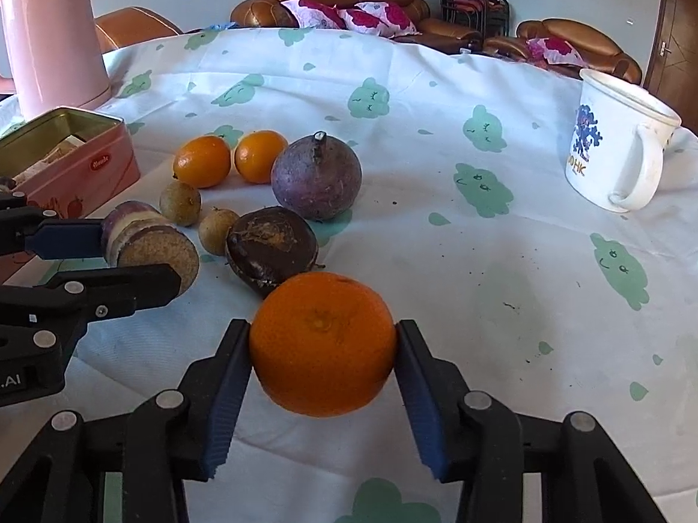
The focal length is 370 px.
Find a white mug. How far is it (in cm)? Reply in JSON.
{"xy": [624, 127], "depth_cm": 19.3}
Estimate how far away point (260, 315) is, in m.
0.108
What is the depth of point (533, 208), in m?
0.232
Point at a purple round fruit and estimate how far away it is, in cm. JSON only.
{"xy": [317, 176], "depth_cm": 19.3}
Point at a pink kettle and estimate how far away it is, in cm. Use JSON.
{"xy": [53, 51], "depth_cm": 32.8}
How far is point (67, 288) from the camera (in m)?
0.100
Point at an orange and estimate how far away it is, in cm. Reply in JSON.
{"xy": [324, 333], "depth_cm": 9.8}
